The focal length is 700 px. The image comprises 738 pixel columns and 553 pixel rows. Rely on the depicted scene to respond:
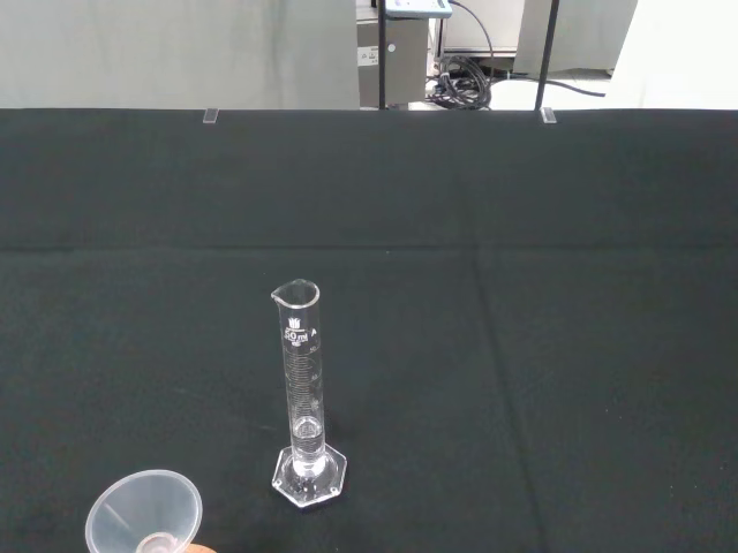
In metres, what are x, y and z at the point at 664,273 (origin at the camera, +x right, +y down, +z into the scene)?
(0.323, -0.005, 0.784)

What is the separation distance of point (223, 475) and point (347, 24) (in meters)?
1.755

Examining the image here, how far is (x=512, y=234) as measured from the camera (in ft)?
2.731

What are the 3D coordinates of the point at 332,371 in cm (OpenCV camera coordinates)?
(-3.7, 8.9, 66.1)

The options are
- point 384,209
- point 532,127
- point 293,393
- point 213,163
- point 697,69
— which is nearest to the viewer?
point 293,393

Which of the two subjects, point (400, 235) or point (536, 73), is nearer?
point (400, 235)

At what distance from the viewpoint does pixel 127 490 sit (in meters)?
0.421

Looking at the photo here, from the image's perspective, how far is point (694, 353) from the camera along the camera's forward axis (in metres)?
0.691

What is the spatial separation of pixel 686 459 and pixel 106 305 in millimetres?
562

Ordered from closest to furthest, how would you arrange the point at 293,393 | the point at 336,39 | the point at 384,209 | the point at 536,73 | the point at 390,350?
the point at 293,393 < the point at 390,350 < the point at 384,209 < the point at 336,39 < the point at 536,73

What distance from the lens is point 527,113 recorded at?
1.062 metres

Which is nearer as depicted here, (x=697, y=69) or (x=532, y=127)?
(x=532, y=127)

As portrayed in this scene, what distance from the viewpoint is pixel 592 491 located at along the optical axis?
0.572 meters

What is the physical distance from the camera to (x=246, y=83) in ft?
6.932

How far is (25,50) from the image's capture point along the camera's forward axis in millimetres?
1922

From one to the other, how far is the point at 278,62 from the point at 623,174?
1.402 metres

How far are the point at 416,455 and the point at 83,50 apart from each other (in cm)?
177.4

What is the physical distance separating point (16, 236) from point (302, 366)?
493 millimetres

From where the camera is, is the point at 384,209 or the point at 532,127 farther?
the point at 532,127

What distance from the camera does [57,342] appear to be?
68.0cm

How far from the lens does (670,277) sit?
2.556 ft

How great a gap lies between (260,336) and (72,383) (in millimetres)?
173

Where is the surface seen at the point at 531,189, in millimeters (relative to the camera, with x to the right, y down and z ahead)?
(204, -114, 906)
